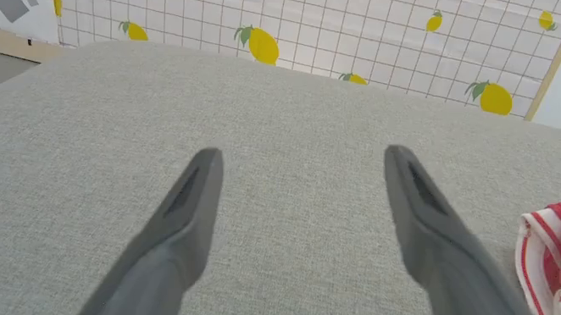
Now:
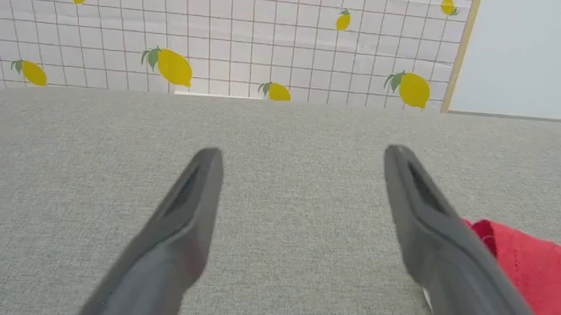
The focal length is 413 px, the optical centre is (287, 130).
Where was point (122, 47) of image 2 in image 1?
[219, 22]
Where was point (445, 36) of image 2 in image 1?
[538, 51]
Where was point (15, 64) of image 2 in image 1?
[123, 25]
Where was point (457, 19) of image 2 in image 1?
[553, 34]
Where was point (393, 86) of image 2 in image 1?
[474, 95]
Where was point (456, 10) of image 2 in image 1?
[554, 25]
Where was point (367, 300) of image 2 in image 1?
hidden
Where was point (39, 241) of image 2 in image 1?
[174, 164]
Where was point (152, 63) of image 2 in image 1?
[244, 40]
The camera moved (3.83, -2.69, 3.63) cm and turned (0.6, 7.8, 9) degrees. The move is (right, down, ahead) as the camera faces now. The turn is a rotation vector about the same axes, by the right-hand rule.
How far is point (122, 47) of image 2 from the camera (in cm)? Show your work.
Same point in image 1: (219, 22)
Lens distortion: small
Without the rotation = (219, 22) rotated by (-0.6, -7.8, -9) degrees = (144, 40)
Parallax in x = 144 − 122 = 22 px
Pixels from centre = 144 − 287 = -143 px
Depth = (focal length × move right − pixels from centre × move ahead) / parallax = (413 × 3.83 − (-143) × 3.63) / 22 = (1581.79 − (-519.09)) / 22 = 2100.88 / 22 = 95.5 cm
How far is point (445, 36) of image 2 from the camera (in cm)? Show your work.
Same point in image 1: (538, 51)
Lens distortion: small
Without the rotation = (538, 51) rotated by (-0.6, -7.8, -9) degrees = (453, 29)
Parallax in x = 453 − 445 = 8 px, too small to triangulate
Depth by eye ≈ 96.8 cm
